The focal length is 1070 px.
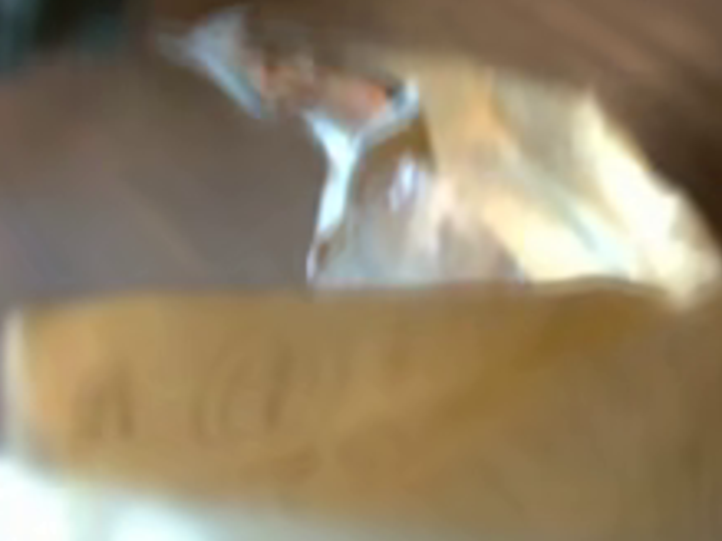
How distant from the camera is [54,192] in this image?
0.573m

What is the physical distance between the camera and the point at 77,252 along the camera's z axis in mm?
549

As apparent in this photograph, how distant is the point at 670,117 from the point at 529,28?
0.179 feet

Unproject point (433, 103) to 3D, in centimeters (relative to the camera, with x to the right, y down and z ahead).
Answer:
(2.2, -4.7, 30.7)

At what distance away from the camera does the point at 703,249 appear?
22.7cm

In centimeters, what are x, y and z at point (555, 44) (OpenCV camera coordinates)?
(5.0, -5.7, 26.9)

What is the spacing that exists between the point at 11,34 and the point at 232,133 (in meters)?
0.107

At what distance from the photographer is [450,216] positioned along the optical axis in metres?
0.299

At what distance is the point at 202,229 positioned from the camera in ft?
1.426

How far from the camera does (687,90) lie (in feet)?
0.770

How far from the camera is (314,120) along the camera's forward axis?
36.3cm

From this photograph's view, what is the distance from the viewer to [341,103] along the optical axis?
34.8cm

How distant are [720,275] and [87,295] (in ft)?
1.241

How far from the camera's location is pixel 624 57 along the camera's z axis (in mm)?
250

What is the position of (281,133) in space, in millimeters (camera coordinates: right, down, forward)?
(-26, -47, 382)
